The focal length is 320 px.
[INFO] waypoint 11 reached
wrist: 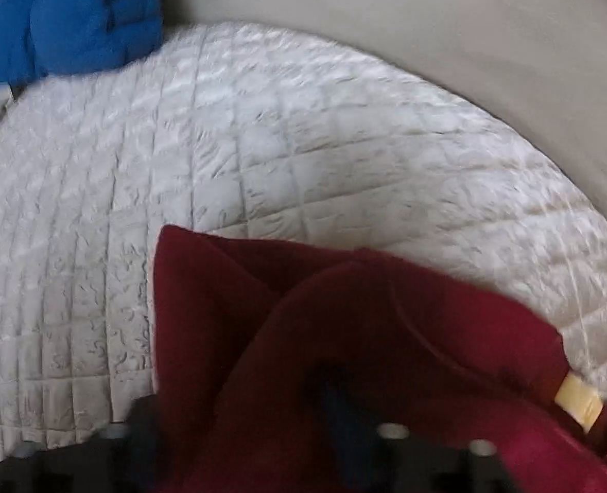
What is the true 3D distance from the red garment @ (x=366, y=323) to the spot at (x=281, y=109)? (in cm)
14.7
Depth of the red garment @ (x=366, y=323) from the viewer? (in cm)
11.7
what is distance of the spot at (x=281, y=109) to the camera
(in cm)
19.4
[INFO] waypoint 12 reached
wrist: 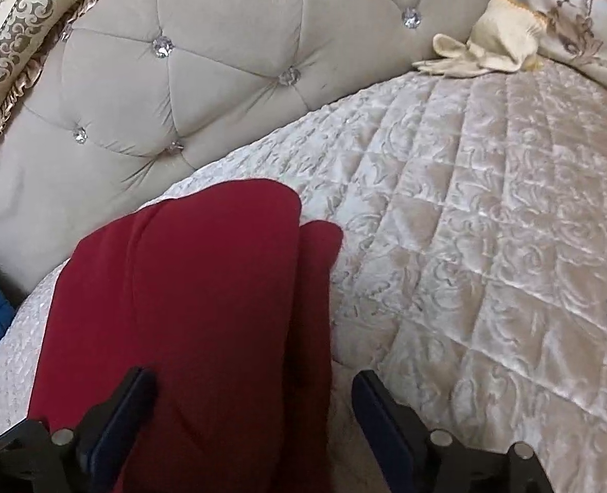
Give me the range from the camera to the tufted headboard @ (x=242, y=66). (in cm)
26.2
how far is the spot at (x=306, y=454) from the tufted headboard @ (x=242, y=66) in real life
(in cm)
30.4
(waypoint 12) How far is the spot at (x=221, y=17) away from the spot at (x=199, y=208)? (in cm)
21.0
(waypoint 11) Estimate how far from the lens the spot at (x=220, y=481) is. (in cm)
9.0
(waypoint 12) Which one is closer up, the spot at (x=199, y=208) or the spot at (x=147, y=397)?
spot at (x=147, y=397)
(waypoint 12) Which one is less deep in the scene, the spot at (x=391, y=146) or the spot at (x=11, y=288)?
spot at (x=391, y=146)
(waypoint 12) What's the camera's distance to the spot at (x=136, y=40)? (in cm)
23.1
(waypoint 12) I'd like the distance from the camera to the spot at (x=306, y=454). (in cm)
9.9
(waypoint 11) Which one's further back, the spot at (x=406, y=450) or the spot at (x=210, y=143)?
spot at (x=210, y=143)
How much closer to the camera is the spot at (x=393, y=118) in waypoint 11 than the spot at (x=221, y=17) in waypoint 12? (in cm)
4.1
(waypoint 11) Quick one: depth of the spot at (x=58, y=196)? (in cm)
19.1
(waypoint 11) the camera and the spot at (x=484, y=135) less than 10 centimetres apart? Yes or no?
no
